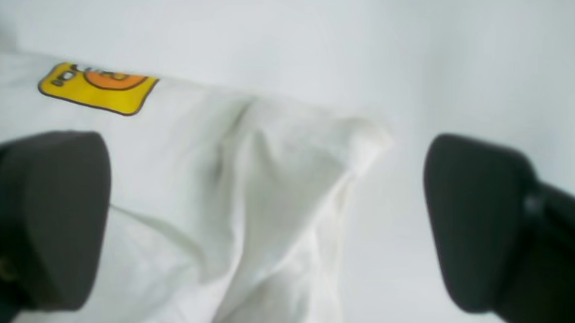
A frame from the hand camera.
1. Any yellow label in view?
Yes
